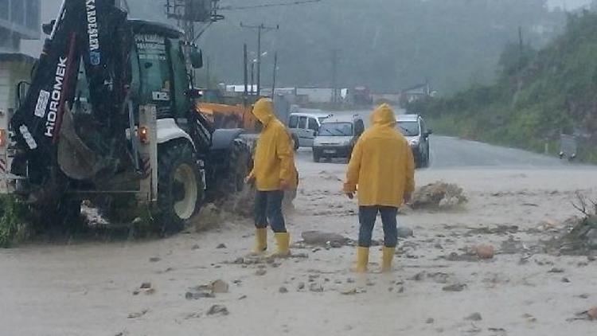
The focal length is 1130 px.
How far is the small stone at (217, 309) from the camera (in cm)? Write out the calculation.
Edges: (206, 312), (229, 312)
Real size ≈ 19.0 cm
Size in pixels = 229 − 206 = 23 px
Distance = focal length × real size ÷ size in pixels = 1130 × 19.0 ÷ 23 = 933.5 cm
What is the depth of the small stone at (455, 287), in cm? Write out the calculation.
Edges: (442, 287), (465, 287)
Real size ≈ 20.5 cm
Size in pixels = 465 − 442 = 23 px
Distance = focal length × real size ÷ size in pixels = 1130 × 20.5 ÷ 23 = 1007.2 cm
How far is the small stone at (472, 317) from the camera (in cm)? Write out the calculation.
Edges: (464, 318), (482, 318)
Real size ≈ 13.5 cm
Size in pixels = 482 − 464 = 18 px
Distance = focal length × real size ÷ size in pixels = 1130 × 13.5 ÷ 18 = 847.5 cm
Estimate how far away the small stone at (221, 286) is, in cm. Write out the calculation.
Edges: (211, 286), (229, 286)
Real size ≈ 16.4 cm
Size in pixels = 229 − 211 = 18 px
Distance = focal length × real size ÷ size in pixels = 1130 × 16.4 ÷ 18 = 1029.6 cm
